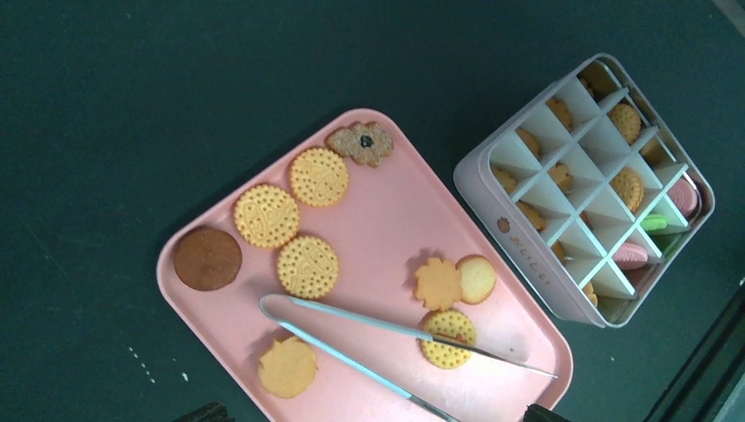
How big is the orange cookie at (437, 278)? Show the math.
Real size ≈ 4.1 cm
Opposite edges: (437, 258), (437, 309)
Size in the image = 309 - 258 = 51 px
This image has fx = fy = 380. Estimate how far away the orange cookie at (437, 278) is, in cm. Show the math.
Depth = focal length · real size / size in the image = 380 · 4.1 / 51 = 30.5 cm
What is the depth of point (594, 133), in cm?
35.2
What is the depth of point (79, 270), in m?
0.261
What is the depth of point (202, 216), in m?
0.273
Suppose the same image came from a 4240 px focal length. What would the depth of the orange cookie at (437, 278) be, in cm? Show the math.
Depth = focal length · real size / size in the image = 4240 · 4.1 / 51 = 340.9 cm
